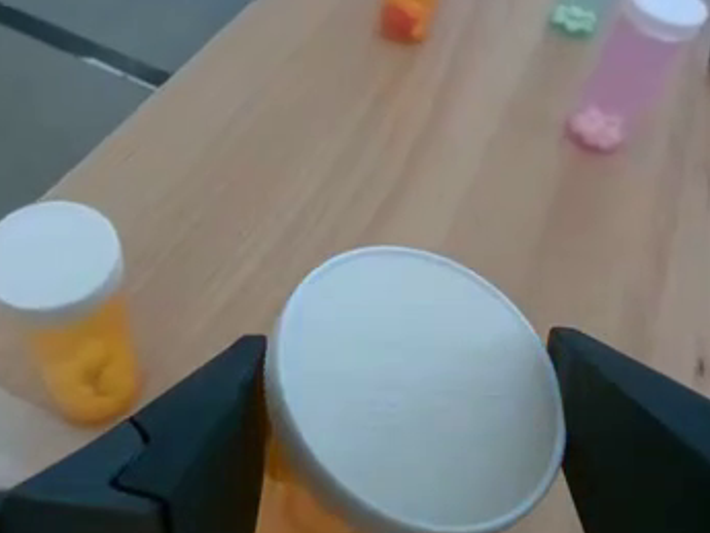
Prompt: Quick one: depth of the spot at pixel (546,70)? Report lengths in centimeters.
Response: Depth: 29.3 cm.

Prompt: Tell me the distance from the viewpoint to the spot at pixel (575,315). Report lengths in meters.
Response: 0.216 m.

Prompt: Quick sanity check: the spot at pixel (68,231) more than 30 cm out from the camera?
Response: no

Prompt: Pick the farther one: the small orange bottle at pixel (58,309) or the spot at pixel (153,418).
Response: The small orange bottle at pixel (58,309) is further away.

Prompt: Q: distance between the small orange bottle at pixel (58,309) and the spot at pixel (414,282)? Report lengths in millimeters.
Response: roughly 69 mm

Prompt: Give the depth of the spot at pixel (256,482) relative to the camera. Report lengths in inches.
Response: Its depth is about 3.7 in.

